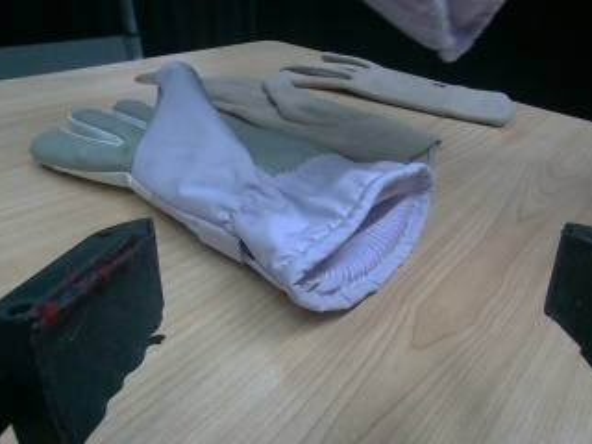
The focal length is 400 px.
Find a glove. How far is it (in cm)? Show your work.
Pixel: (352, 74)
Edge pixels: (294, 64), (513, 111)
Span in pixels = sqrt((513 - 294)^2 + (111 - 64)^2) = 224 px
Physical span ≈ 23.6 cm
Distance = focal length * physical span / span in pixels = 400 * 23.6 / 224 = 42.1 cm
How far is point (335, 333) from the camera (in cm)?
16.4
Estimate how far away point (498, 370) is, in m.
0.153
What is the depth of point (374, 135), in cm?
31.3
